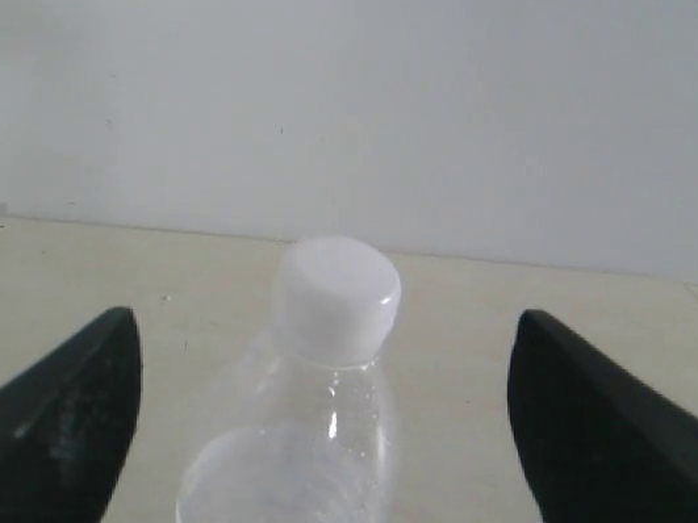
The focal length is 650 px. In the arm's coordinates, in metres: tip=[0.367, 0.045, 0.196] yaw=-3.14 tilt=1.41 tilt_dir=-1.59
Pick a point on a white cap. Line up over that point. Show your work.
White cap: at (338, 297)
Where the gripper would land: below the image
Error right in the image ≈ 0.004 m
Error up in the image ≈ 0.033 m
Image right, in the arm's axes = (cos(yaw), sin(yaw)) = (cos(-3.14), sin(-3.14)) = (-1.000, -0.002)
Image up, in the arm's axes = (-sin(yaw), cos(yaw)) = (0.002, -1.000)
Move = error right · image right + error up · image up = 0.004 · (-1.000, -0.002) + 0.033 · (0.002, -1.000) = (-0.004, -0.033) m
New position = tip + move = (0.367, 0.045) + (-0.004, -0.033) = (0.363, 0.012) m
Distance to move = √((-0.004)² + (-0.033)²) = 0.033 m
Lined up before the move (within 0.02 m)? 0.033 ≥ 0.02, so no
